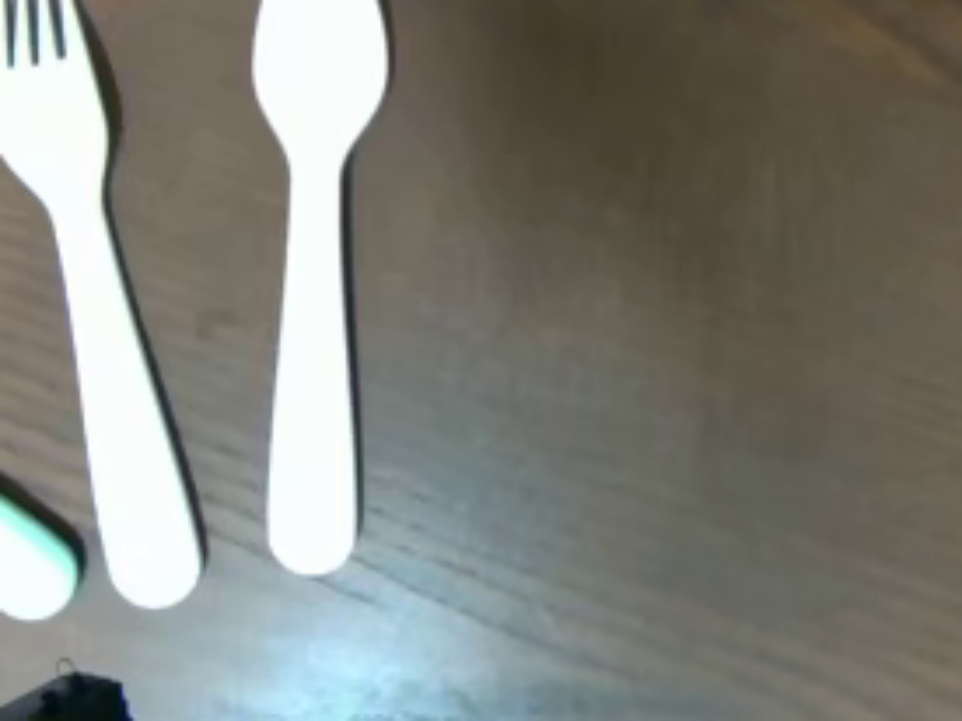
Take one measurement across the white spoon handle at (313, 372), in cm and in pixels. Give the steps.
True size ≈ 10.7 cm
Edge pixels: (313, 166), (313, 575)
Apparent size = 575 − 166 = 409 px
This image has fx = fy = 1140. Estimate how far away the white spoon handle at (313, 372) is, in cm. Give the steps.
Distance = focal length × true size ÷ apparent size = 1140 × 10.7 ÷ 409 = 29.8 cm
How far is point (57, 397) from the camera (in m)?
0.291
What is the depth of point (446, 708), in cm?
30.2
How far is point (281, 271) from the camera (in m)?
0.297
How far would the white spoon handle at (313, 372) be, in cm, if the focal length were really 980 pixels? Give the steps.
Distance = focal length × true size ÷ apparent size = 980 × 10.7 ÷ 409 = 25.6 cm
